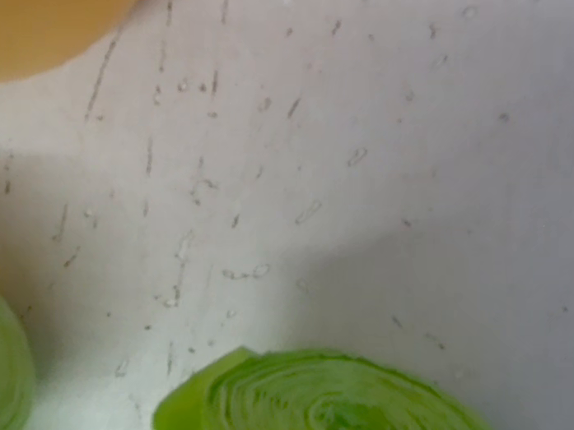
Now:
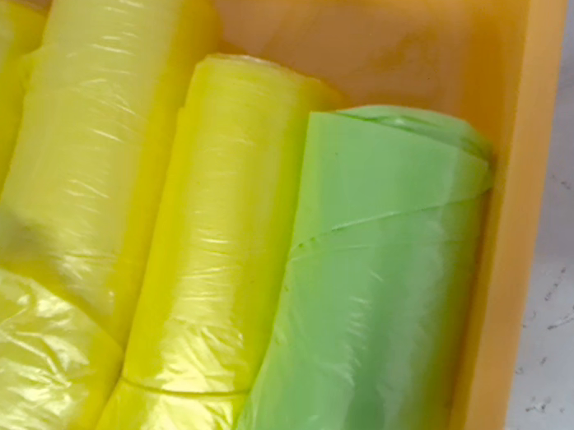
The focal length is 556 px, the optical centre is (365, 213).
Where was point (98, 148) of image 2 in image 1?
out of view
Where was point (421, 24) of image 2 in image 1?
out of view
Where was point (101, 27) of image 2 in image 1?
out of view
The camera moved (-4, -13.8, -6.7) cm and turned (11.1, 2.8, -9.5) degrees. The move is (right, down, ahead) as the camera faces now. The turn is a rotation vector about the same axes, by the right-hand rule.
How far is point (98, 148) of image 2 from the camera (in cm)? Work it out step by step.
In image 1: out of view, so can't triangulate
Depth ≈ 15.9 cm
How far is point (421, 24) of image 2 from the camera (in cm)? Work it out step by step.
In image 1: out of view, so can't triangulate
Depth ≈ 19.6 cm
